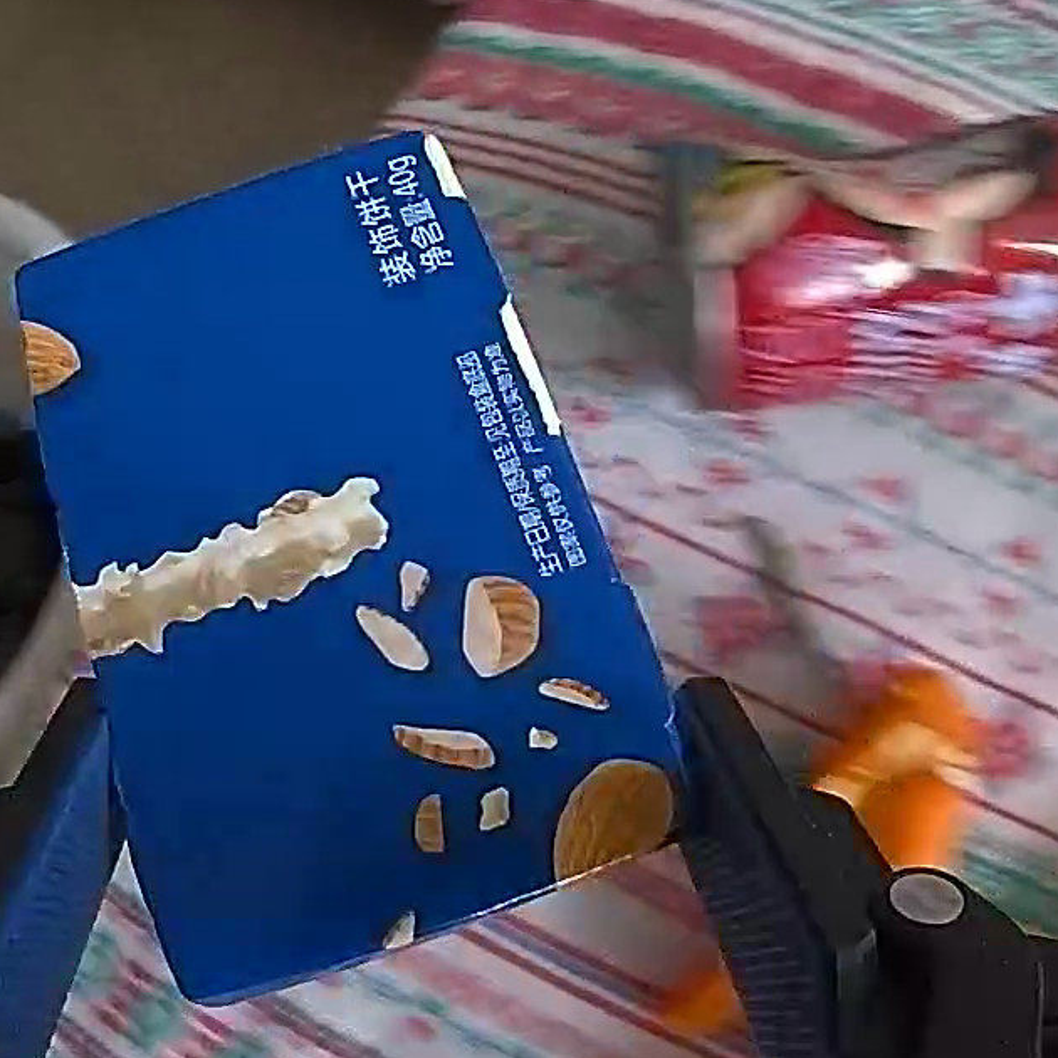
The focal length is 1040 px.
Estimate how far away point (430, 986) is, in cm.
16.1
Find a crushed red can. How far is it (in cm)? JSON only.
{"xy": [919, 262], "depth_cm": 14.8}
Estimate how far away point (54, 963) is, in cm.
8.1
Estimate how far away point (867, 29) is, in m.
0.22
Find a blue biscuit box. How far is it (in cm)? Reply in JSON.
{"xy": [331, 548], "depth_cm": 10.9}
